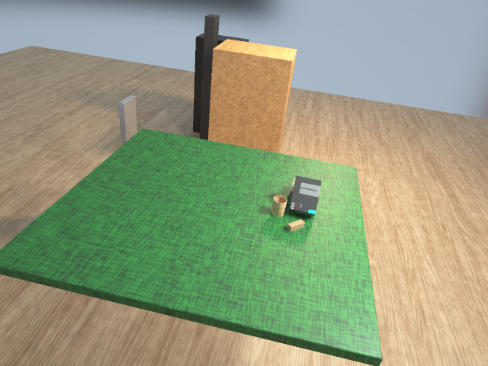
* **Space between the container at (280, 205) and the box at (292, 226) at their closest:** 5.5cm
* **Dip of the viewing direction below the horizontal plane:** 31 deg
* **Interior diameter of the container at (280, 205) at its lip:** 4.1cm
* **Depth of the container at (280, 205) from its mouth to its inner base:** 5.4cm
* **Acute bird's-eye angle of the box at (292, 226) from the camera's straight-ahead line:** 54 deg
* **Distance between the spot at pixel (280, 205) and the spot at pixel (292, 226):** 7.8cm
